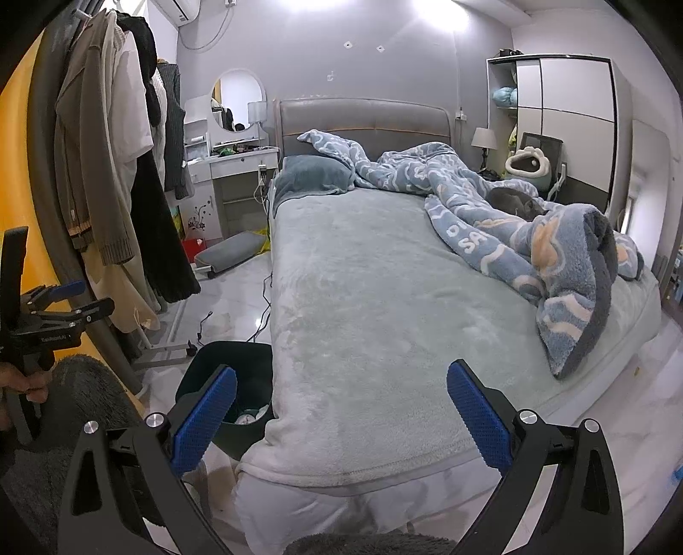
Q1. Figure out the depth difference between the surface at (x=484, y=131) and the closer surface at (x=185, y=109)
(Unit: cm)
A1. 52

Q2. Depth estimate for the surface at (x=316, y=324), please. (Unit: cm)
A2. 39

Q3. Along the viewing direction, how far away is the surface at (x=180, y=278) in cm?
A3. 72

